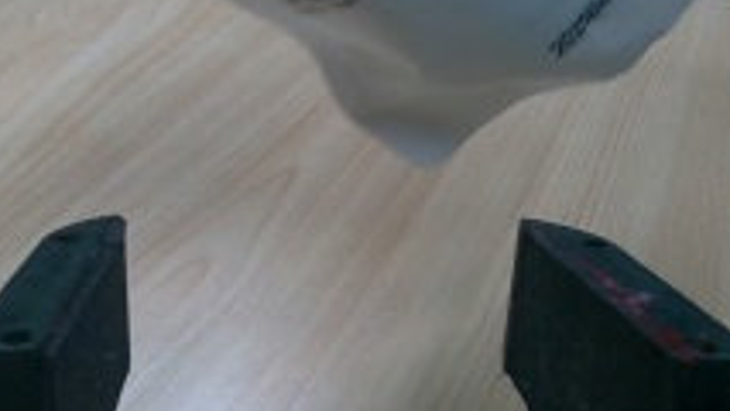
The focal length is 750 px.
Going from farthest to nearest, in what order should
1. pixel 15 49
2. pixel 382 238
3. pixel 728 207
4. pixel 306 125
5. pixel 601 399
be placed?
pixel 15 49 > pixel 306 125 > pixel 728 207 > pixel 382 238 > pixel 601 399

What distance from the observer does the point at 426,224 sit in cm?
21.6

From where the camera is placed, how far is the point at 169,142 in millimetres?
243

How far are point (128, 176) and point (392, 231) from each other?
0.274 ft

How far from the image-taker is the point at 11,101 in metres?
0.26

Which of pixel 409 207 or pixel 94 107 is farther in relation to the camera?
pixel 94 107

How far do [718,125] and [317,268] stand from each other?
0.16 metres

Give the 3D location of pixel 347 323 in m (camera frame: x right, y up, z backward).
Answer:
(-0.005, -0.029, -0.182)

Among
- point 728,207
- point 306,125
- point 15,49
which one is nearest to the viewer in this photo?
point 728,207

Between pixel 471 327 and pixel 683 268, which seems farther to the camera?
pixel 683 268

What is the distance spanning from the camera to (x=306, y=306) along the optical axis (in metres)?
0.19

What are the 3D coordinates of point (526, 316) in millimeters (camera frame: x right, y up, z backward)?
(22, -15, -106)

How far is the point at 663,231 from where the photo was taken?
0.732 ft

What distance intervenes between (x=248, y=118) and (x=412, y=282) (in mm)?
95

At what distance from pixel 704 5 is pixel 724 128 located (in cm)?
11.4

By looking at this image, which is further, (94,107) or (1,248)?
(94,107)

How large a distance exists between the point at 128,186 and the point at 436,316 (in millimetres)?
101

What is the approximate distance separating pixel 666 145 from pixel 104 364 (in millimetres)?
220

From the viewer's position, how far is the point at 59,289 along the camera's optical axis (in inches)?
3.01

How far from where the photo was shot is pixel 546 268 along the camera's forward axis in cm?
9.8

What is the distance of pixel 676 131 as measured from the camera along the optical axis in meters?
0.27

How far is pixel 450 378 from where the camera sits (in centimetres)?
17.1

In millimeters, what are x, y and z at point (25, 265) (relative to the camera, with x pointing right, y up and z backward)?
(-39, -7, -82)
